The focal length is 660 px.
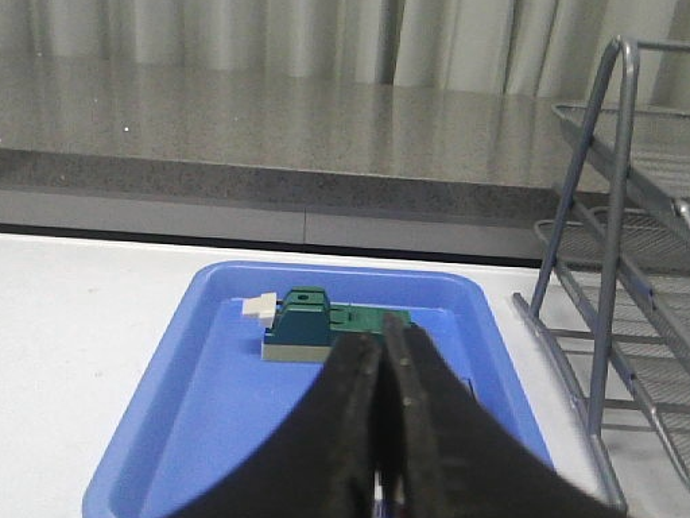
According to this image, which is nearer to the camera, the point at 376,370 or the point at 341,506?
the point at 341,506

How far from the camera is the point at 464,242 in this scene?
2.398ft

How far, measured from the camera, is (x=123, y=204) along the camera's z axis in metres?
0.72

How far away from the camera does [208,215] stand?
72.5 centimetres

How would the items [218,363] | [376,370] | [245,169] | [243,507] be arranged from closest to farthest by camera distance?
[243,507] < [376,370] < [218,363] < [245,169]

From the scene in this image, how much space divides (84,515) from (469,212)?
18.88 inches

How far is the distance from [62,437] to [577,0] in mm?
1088

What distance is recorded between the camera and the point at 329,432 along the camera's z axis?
0.281ft

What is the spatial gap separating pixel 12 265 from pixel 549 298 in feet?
1.72

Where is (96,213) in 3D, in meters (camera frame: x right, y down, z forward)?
(-0.266, -0.049, 0.726)

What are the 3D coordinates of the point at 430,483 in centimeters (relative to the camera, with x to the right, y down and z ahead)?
(0.9, 2.4, 7.4)

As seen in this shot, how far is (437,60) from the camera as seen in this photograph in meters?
1.22

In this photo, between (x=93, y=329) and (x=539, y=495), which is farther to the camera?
(x=93, y=329)

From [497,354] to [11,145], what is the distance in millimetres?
538

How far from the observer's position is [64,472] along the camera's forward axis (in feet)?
1.37

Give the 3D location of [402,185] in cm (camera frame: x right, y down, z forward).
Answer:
(6.1, -7.8, 69.9)

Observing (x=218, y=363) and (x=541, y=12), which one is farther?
(x=541, y=12)

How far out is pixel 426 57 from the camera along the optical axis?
121.6 cm

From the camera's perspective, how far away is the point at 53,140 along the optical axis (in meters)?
0.72

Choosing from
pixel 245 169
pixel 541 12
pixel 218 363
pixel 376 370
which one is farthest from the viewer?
pixel 541 12

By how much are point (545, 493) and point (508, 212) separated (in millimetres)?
661

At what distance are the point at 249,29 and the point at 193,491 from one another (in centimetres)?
96.2

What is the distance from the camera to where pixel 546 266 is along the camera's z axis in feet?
1.87
